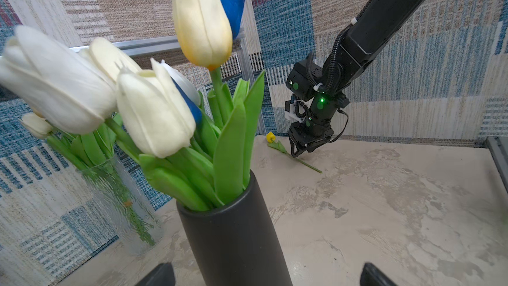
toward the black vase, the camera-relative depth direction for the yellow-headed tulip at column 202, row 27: farther
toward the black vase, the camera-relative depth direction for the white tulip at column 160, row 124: farther
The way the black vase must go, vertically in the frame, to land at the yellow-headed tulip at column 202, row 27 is up.
